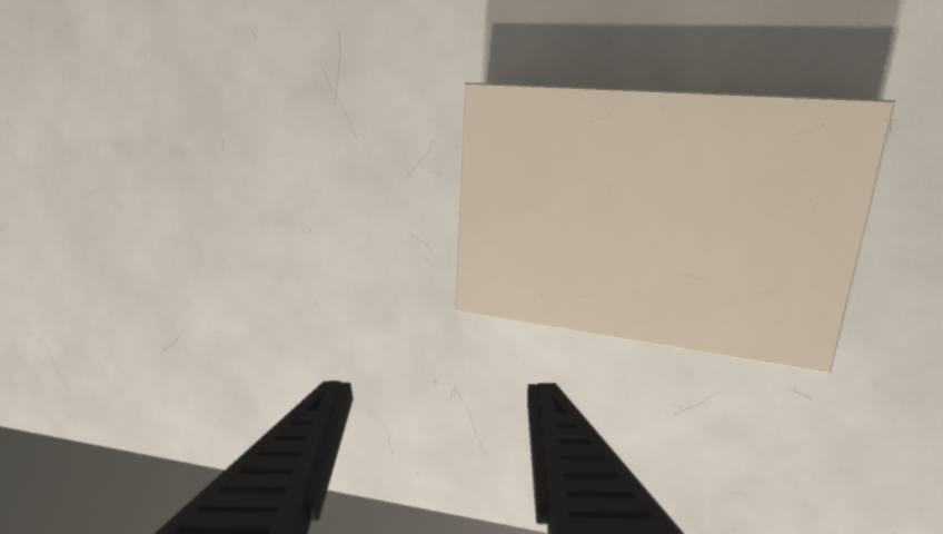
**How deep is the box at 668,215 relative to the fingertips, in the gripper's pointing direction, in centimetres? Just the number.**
14.3

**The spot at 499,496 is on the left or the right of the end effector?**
right

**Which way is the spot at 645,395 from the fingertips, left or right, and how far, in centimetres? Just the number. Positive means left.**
-9.5

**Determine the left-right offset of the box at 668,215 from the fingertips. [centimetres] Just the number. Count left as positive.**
-8.8

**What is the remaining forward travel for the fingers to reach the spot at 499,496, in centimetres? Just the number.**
14.6

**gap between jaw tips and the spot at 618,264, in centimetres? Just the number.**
16.7

